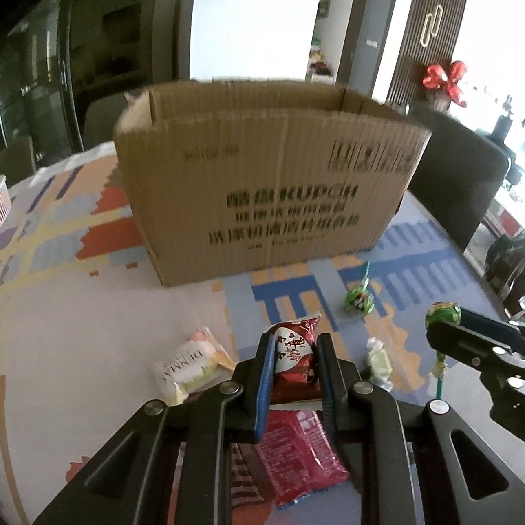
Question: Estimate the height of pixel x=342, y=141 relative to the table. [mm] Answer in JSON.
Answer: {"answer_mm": 131}

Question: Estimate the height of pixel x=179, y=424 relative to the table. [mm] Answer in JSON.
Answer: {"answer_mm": 104}

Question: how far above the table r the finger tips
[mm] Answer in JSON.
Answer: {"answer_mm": 64}

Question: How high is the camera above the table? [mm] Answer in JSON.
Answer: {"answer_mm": 188}

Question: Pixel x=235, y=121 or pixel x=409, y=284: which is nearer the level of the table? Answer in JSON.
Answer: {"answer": "pixel x=409, y=284"}

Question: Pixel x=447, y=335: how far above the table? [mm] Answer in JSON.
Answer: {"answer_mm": 84}

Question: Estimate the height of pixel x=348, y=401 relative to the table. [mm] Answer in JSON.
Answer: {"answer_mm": 106}

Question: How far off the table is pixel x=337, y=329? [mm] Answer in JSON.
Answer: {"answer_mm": 0}

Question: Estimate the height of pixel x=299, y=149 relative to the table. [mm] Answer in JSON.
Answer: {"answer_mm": 125}

